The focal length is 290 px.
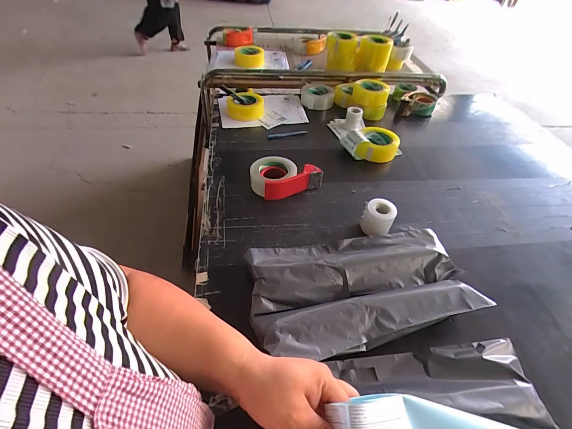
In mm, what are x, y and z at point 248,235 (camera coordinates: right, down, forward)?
(-85, 47, 644)

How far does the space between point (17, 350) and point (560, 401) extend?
68.5 cm

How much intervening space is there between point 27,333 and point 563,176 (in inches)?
47.47

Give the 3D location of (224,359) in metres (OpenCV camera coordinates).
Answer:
(-0.063, 0.147, 0.295)

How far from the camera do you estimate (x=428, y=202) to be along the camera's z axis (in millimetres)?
744

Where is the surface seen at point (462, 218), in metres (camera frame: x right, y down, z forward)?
(0.435, 0.010, 0.716)

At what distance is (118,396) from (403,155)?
0.89 m

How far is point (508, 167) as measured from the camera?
2.896ft

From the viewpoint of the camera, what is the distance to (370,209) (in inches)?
25.30

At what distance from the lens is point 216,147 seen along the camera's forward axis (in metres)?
0.86

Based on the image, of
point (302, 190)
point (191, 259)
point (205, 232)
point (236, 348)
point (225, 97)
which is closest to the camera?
point (236, 348)

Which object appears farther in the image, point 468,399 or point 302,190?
point 302,190

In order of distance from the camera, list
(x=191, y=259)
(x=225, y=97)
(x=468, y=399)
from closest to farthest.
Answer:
1. (x=468, y=399)
2. (x=225, y=97)
3. (x=191, y=259)

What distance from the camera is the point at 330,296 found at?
525 millimetres

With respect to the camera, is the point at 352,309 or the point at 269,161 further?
the point at 269,161

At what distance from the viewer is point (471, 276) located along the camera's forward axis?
1.999ft

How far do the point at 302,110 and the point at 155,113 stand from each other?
1.92 meters

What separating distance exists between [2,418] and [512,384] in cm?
56.7

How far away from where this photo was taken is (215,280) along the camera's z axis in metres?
0.57

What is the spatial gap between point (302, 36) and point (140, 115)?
1.72 m

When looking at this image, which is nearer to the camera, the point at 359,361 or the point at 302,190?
the point at 359,361

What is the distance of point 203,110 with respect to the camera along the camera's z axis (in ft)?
3.84

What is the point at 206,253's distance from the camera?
1.987 ft
